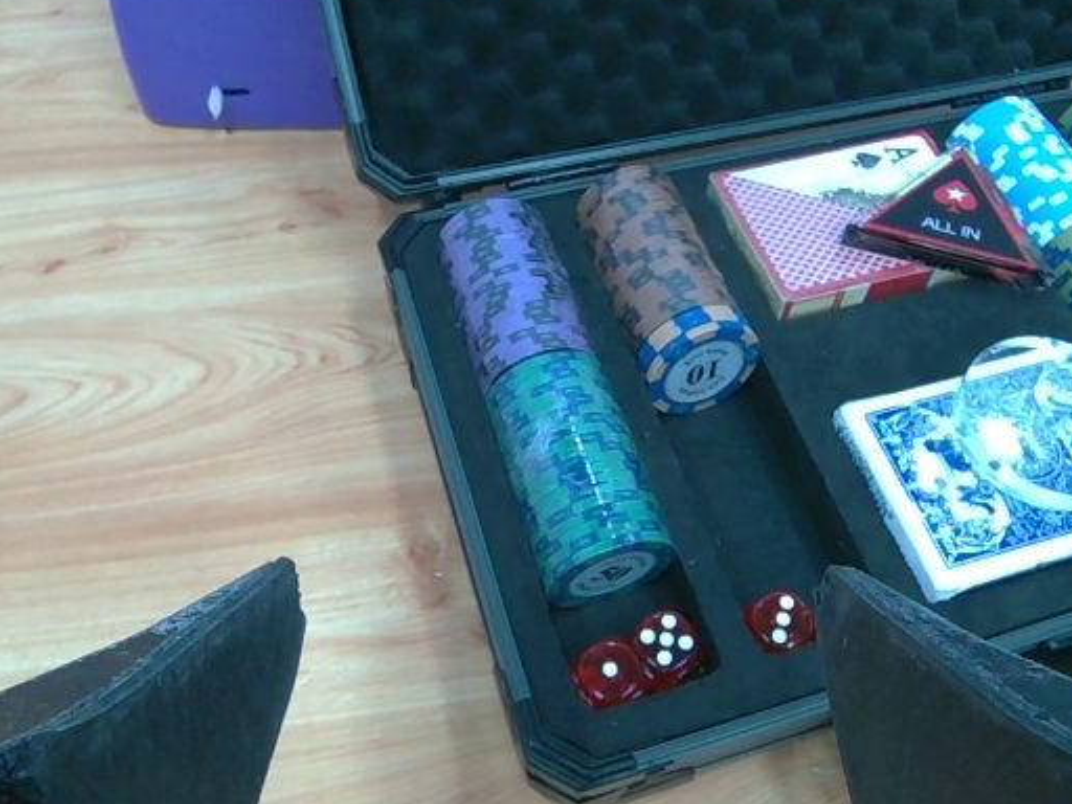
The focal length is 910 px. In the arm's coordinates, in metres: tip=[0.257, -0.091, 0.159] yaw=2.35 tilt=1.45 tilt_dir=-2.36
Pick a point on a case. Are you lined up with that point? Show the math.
Case: at (522, 74)
Where the gripper would land if lowered vertically: (548, 750)
Offset right in the picture ≈ -0.014 m
Offset up in the picture ≈ 0.247 m
Picture right, in the arm's axes = (cos(yaw), sin(yaw)) = (cos(2.35), sin(2.35)) = (-0.703, 0.711)
Picture up, in the arm's axes = (-sin(yaw), cos(yaw)) = (-0.711, -0.703)
Move = offset right × picture right + offset up × picture up = -0.014 × (-0.703, 0.711) + 0.247 × (-0.711, -0.703) = (-0.166, -0.184) m
Target = tip + move = (0.257, -0.091) + (-0.166, -0.184) = (0.091, -0.275) m
Length of the move = √((-0.166)² + (-0.184)²) = 0.248 m
Lined up (within 0.02 m)? 0.248 ≥ 0.02, so no
